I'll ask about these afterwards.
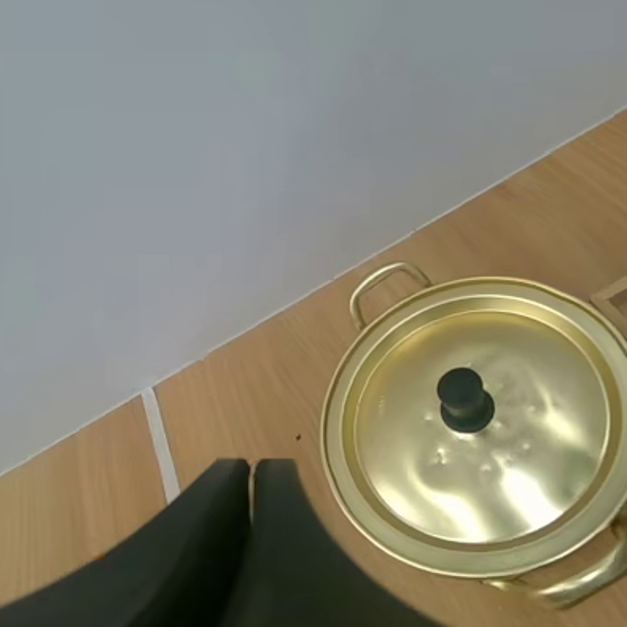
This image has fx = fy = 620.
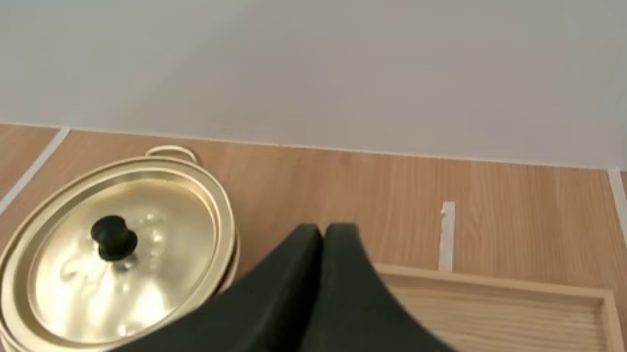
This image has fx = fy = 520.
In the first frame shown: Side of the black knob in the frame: right.
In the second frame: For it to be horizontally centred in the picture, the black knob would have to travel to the right.
